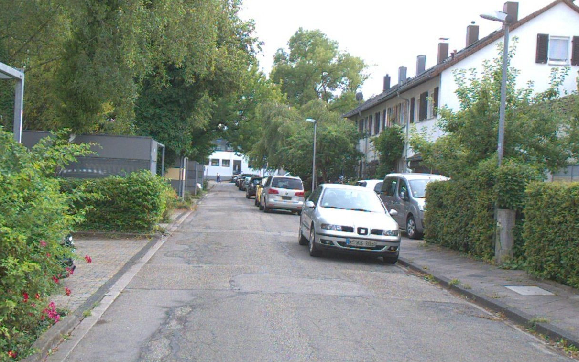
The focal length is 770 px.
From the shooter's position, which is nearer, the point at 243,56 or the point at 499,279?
the point at 499,279

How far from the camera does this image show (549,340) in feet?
27.3

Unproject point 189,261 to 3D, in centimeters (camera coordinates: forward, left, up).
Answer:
(1379, 180, -137)

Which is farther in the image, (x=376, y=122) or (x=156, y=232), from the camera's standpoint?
(x=376, y=122)

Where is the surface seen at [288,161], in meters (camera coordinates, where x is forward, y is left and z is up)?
(51.49, 0.12, 1.25)

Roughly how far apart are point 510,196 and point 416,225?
6905 mm

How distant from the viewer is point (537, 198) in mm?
12900

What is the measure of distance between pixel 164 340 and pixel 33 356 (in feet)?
4.52

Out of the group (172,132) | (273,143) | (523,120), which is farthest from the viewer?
(273,143)

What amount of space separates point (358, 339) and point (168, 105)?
26936 millimetres

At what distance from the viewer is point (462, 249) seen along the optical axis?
1717cm

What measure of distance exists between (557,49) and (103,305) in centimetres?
2927

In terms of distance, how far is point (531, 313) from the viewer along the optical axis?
9.38 meters

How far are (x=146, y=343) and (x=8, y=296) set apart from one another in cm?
169

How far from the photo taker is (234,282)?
11.0 m

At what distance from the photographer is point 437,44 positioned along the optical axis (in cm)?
4734

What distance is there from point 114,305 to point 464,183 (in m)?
9.79

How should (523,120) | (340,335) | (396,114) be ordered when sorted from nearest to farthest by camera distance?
(340,335), (523,120), (396,114)

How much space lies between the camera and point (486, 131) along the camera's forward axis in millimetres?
16845

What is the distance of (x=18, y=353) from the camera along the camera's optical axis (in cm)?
586

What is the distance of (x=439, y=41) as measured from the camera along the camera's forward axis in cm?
4738

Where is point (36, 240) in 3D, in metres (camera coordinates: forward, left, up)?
(6.29, 2.09, -0.47)

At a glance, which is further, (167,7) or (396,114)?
(396,114)
